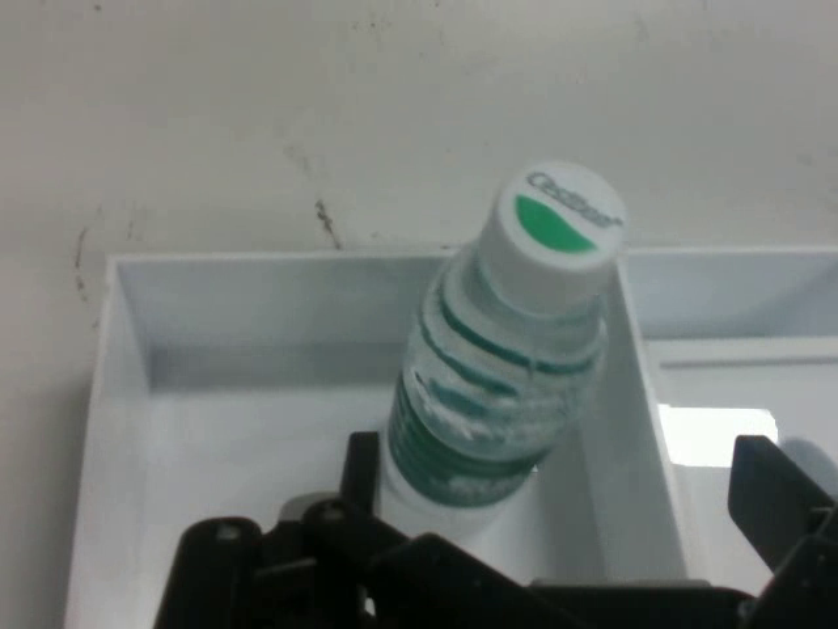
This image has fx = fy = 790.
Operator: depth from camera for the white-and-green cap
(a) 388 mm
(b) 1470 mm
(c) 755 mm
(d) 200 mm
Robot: (d)
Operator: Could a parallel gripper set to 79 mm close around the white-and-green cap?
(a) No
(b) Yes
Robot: (b)
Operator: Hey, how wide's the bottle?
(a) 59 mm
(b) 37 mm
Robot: (a)
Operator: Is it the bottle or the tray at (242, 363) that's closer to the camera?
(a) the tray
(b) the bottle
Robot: (b)
